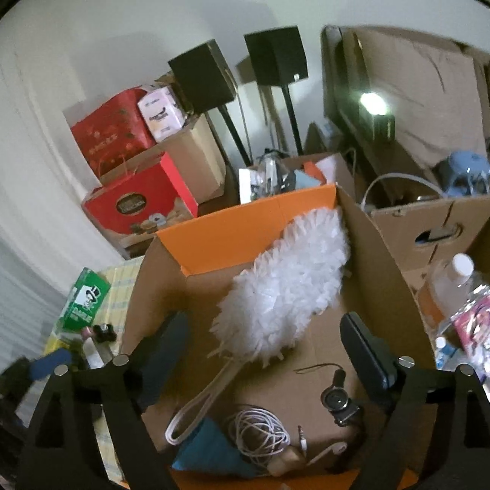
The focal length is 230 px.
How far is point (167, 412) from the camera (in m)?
0.196
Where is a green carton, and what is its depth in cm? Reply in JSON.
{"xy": [84, 298], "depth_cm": 32.2}
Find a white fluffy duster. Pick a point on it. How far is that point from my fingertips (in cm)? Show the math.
Where the fingertips would meet: at (265, 314), depth ≈ 12.9 cm
White fluffy duster: at (284, 287), depth ≈ 20.9 cm
Forward = object depth − fingertip depth = 20.9 − 12.9 = 8.0 cm
Right of the fingertips ≈ 1.8 cm
Down from the fingertips ≈ -0.3 cm
Total distance = √(forward² + right² + down²) = √(8.0² + 1.8² + (-0.3)²) = 8.2 cm
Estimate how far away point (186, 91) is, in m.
0.560
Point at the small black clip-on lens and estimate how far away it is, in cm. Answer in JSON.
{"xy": [339, 403], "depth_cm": 17.7}
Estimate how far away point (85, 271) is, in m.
0.341
